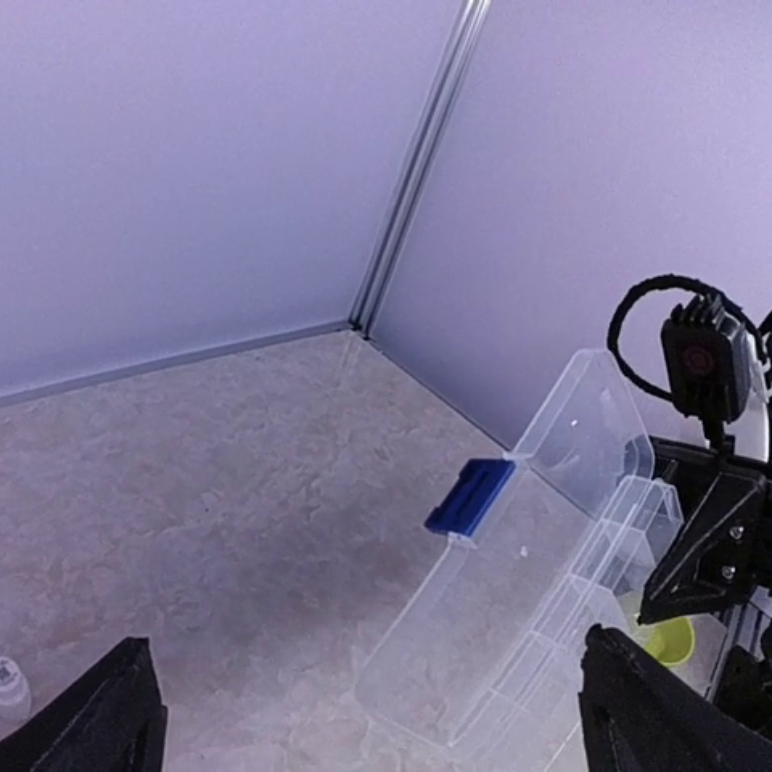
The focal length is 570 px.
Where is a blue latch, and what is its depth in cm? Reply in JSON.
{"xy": [484, 475], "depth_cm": 15.2}
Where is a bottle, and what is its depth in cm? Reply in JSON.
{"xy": [5, 684], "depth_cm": 26.5}
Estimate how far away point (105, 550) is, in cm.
42.9
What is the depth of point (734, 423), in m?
0.228
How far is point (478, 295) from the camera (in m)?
0.824
